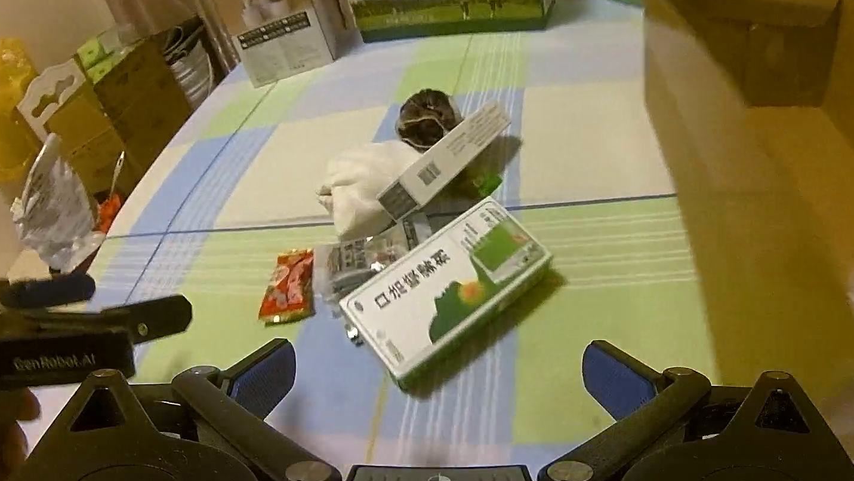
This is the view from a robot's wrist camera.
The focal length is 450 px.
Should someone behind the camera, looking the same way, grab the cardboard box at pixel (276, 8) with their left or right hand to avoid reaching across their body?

left

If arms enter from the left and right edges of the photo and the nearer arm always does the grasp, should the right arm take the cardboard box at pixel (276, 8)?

no

